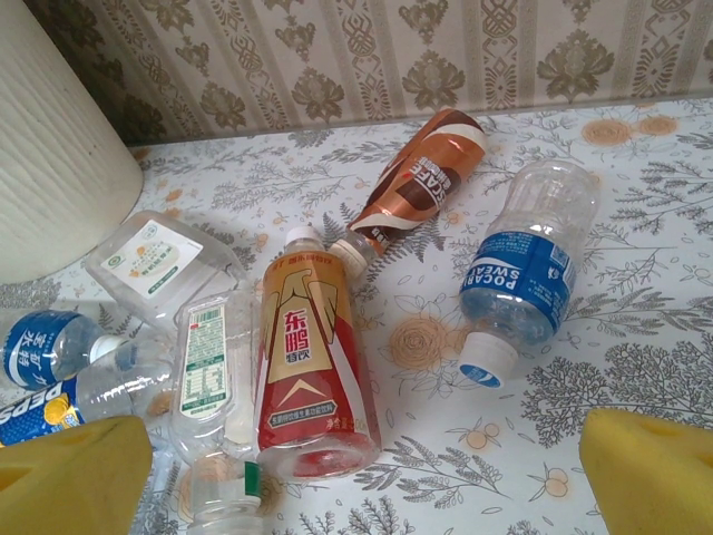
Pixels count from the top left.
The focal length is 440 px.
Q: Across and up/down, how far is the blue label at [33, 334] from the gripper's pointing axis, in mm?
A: The alignment correction needed for the blue label at [33, 334] in the tool frame is 251 mm to the left and 116 mm down.
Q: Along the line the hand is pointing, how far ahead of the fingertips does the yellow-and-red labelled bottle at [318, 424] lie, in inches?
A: 4.0 in along the approach axis.
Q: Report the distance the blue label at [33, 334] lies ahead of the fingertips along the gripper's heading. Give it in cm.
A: Approx. 21.1 cm.
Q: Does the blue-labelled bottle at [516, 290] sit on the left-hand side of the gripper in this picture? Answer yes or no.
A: no
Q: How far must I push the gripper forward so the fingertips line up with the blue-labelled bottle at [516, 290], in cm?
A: 14.8 cm.
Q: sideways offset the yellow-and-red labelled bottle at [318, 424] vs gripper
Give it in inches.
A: Just about 0.9 in to the left.
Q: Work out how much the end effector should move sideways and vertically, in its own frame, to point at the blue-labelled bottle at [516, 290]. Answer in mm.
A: To center the blue-labelled bottle at [516, 290] on the tool axis, the gripper moves 89 mm to the right and 45 mm down.
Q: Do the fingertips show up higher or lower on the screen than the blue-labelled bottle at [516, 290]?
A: In the camera image, the fingertips appear lower than the blue-labelled bottle at [516, 290].
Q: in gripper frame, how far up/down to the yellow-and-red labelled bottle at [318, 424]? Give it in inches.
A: The gripper's vertical error to the yellow-and-red labelled bottle at [318, 424], expressed in its own frame, is 3.8 in down.
